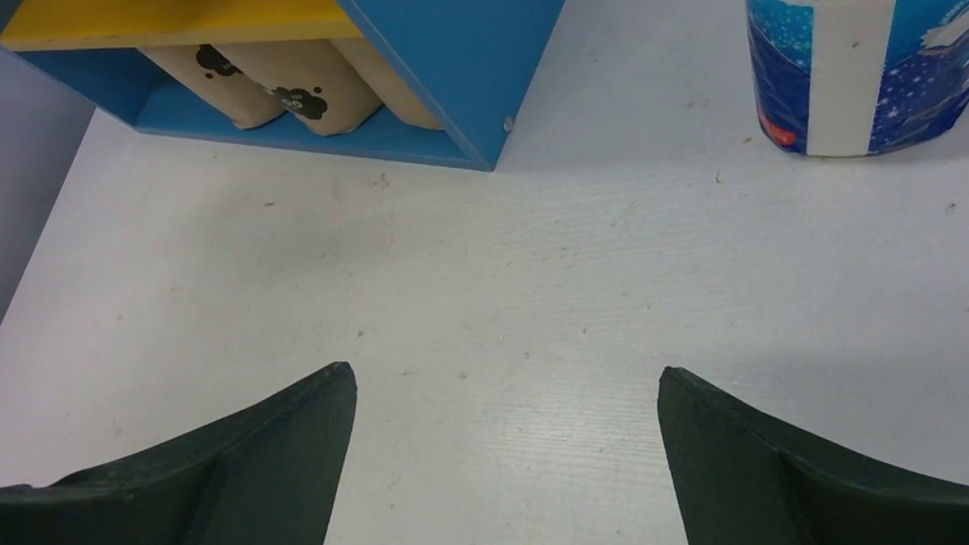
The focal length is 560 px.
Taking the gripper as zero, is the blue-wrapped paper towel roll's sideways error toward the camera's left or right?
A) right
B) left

A

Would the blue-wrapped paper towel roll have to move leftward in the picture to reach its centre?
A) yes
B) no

A

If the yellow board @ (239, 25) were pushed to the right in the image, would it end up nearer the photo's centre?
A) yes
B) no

A

